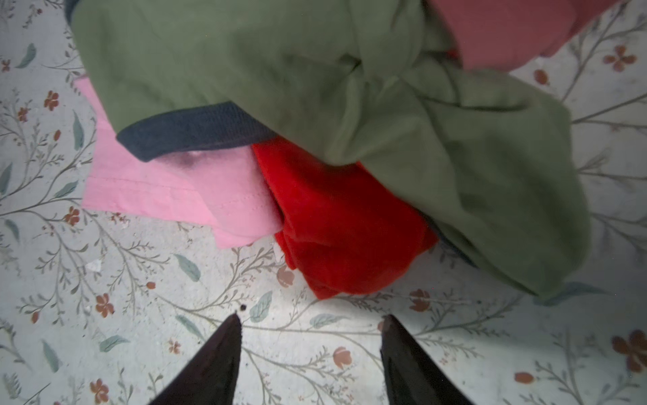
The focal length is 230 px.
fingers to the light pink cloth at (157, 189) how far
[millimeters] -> 129 millimeters
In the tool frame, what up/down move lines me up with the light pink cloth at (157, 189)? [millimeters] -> 24 millimeters up
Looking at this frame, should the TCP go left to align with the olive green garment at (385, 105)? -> No
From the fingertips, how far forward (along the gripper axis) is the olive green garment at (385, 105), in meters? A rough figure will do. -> 0.04 meters
